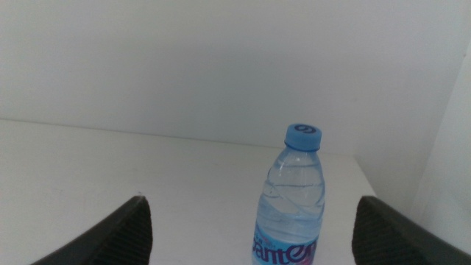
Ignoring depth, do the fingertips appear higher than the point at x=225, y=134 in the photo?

No.

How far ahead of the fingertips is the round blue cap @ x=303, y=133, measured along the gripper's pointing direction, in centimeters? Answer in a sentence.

Measured along the approach axis, the fingertips are short of the round blue cap @ x=303, y=133 by 17.2 centimeters.

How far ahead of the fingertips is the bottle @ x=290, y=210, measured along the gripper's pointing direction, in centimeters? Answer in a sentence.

Measured along the approach axis, the fingertips are short of the bottle @ x=290, y=210 by 16.4 centimeters.

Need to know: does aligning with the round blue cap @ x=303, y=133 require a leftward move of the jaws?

no

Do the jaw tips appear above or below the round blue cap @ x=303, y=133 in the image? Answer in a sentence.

The jaw tips appear below the round blue cap @ x=303, y=133 in the image.

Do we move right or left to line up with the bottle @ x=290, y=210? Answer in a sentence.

For alignment with the bottle @ x=290, y=210, the direction of travel is right.

